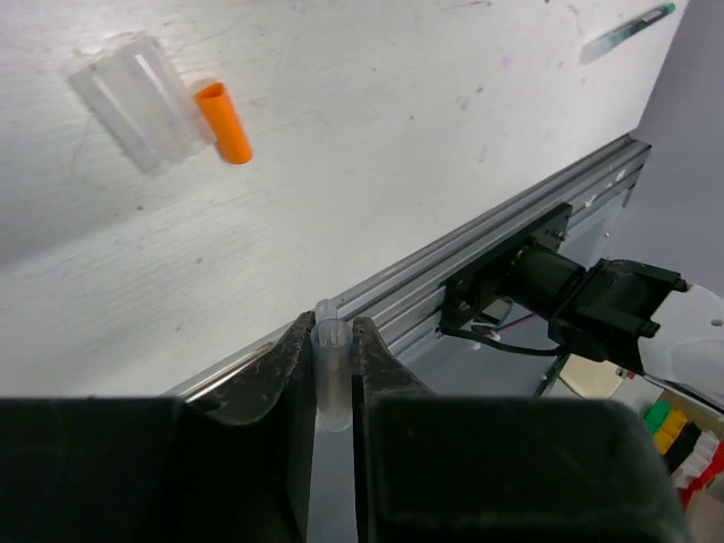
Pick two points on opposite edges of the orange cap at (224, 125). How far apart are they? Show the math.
Physical size ≈ 3.1 cm
Endpoints: (207, 86), (242, 163)
Apparent size = √((242 - 207)² + (163 - 86)²) = 85 px
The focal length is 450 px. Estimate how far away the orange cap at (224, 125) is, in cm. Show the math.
Depth = focal length · physical size / apparent size = 450 · 3.1 / 85 = 16.4 cm
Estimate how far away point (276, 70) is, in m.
0.18
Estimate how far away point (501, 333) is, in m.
0.54
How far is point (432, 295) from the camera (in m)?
0.39
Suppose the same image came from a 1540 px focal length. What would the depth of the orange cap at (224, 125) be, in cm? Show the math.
Depth = focal length · physical size / apparent size = 1540 · 3.1 / 85 = 56.2 cm
